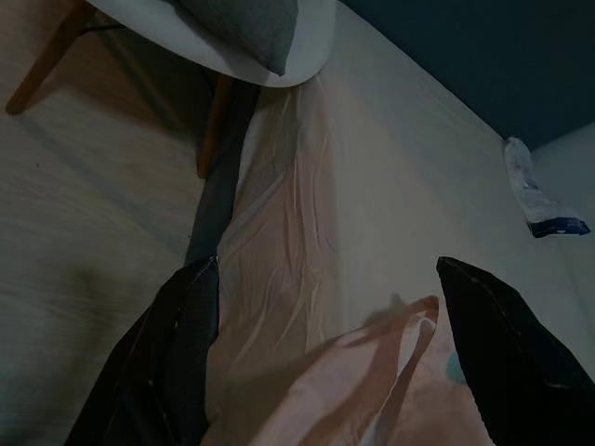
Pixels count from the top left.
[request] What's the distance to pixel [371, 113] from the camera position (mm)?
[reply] About 639 millimetres.
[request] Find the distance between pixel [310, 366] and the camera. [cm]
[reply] About 36.1 centimetres.
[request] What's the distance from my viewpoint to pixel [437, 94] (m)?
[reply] About 0.904 metres.
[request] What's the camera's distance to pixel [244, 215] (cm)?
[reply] About 59.0 centimetres.
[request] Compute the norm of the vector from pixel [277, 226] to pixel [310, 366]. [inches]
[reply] About 8.1 inches.
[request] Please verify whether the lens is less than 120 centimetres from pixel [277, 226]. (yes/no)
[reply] Yes.
